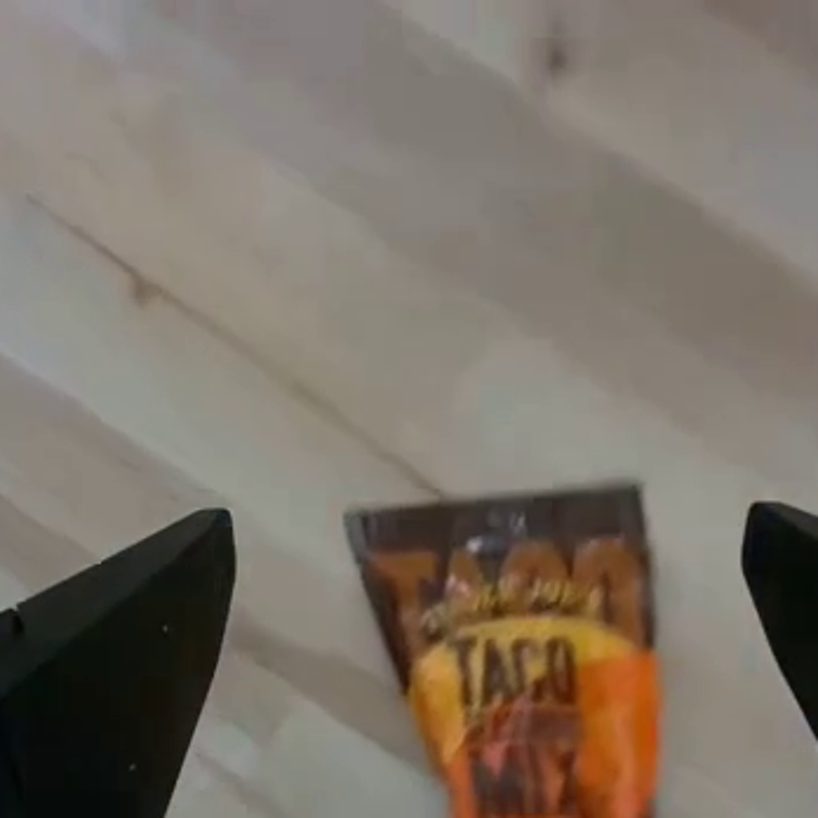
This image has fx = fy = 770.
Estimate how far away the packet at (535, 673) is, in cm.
20.9
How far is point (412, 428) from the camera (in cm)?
20.0
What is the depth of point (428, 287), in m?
0.19
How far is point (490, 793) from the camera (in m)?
0.21
